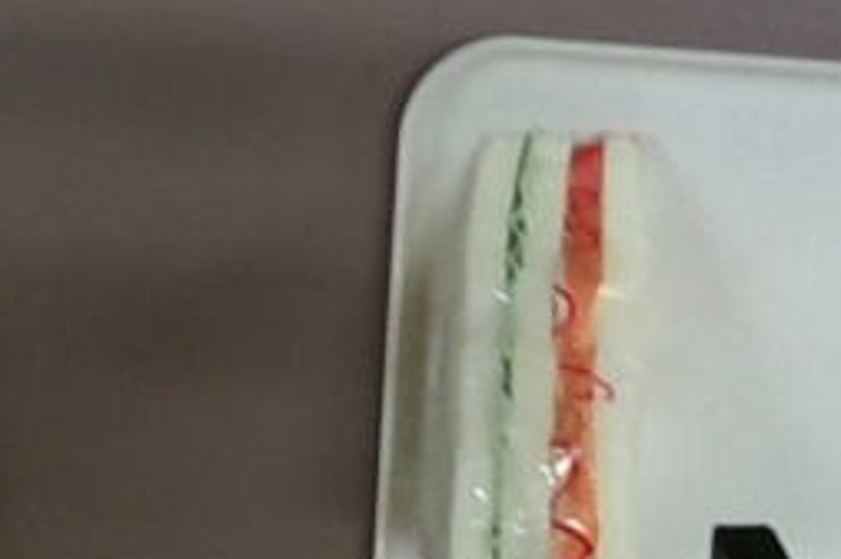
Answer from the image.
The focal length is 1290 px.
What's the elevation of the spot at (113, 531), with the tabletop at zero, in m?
Roughly 0.000 metres.
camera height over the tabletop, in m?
Roughly 0.398 metres.
